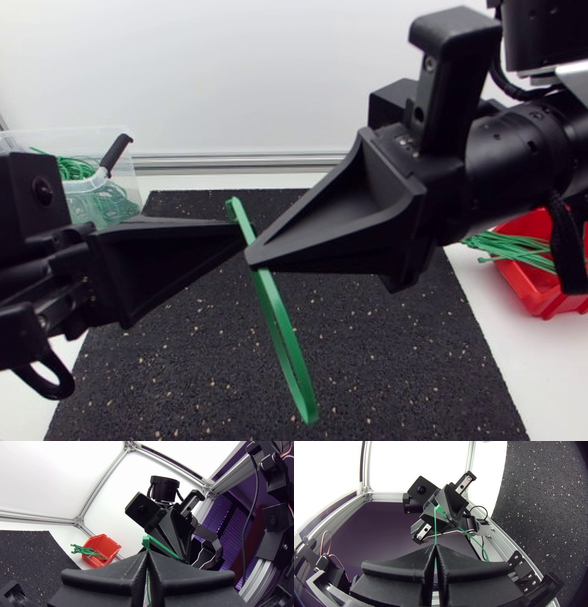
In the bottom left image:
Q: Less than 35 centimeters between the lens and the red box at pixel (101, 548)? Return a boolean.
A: false
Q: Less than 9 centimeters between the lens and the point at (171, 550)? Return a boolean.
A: false
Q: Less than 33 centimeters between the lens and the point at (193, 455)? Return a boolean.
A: false
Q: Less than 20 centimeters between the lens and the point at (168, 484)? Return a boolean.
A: false
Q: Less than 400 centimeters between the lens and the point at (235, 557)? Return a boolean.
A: true
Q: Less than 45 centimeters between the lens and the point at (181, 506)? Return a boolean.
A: true
